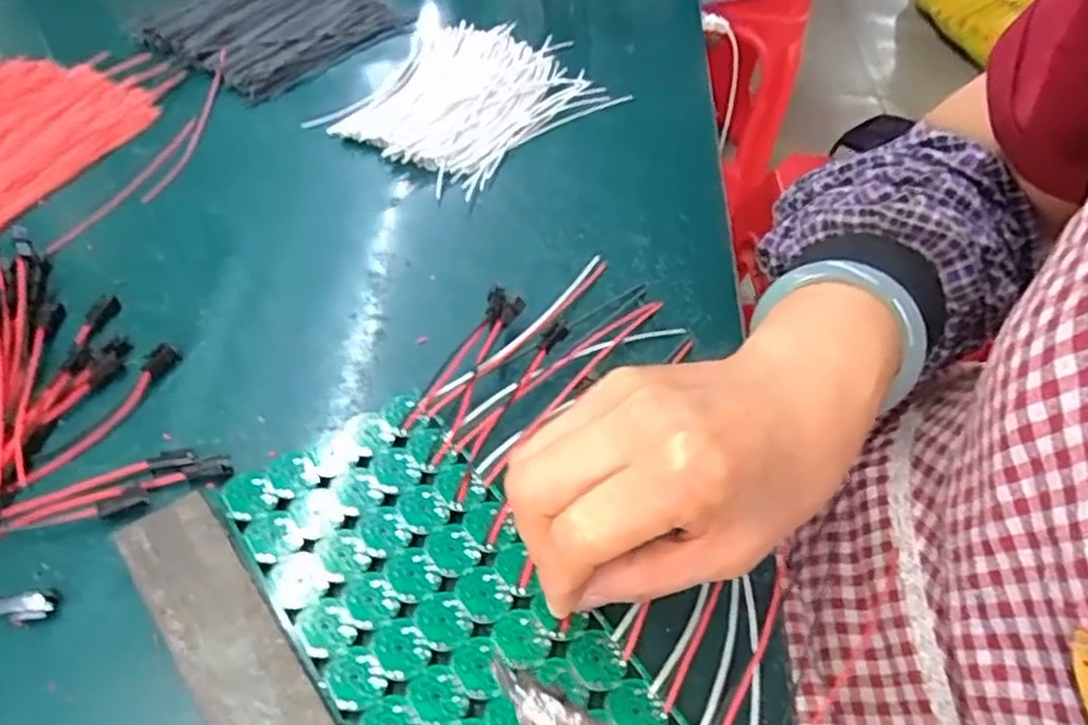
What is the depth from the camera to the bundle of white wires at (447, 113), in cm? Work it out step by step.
Edges: (305, 125), (628, 98)
Real span across the view ≈ 21.0 cm
Span in the image = √((628 − 305)² + (125 − 98)²) = 324 px
Focal length ≈ 710 px
Depth = focal length × real span / span in the image = 710 × 21.0 / 324 = 46.0 cm
